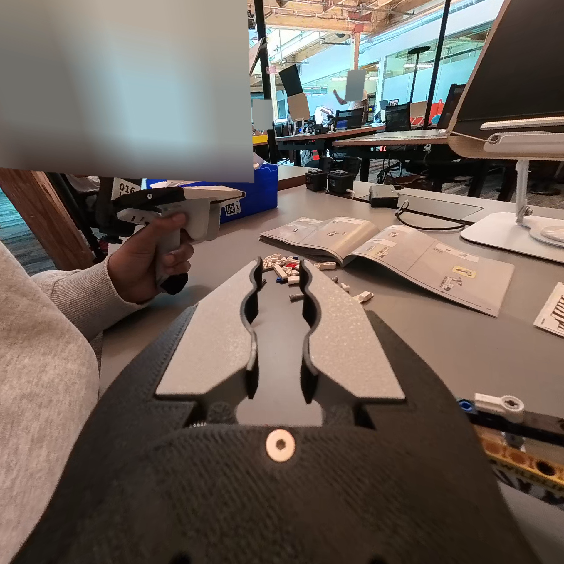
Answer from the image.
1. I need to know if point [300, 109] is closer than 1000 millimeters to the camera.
No.
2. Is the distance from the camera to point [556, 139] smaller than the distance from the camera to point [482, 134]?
Yes.
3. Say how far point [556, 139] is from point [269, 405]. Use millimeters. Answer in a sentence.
As the crow flies, point [556, 139] to point [269, 405] is 402 millimeters.
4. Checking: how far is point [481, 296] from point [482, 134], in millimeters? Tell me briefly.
Straight-line distance, point [481, 296] to point [482, 134]: 224 millimeters.
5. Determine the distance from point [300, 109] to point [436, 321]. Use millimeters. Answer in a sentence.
The vector from point [300, 109] to point [436, 321] has a length of 2943 millimeters.
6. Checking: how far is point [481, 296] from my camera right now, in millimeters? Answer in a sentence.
From where the picture was taken, point [481, 296] is about 262 millimeters away.
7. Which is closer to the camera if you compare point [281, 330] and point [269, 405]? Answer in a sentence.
For point [281, 330] versus point [269, 405], closer to the camera is point [269, 405].
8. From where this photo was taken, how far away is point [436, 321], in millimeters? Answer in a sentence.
The camera is separated from point [436, 321] by 242 millimeters.
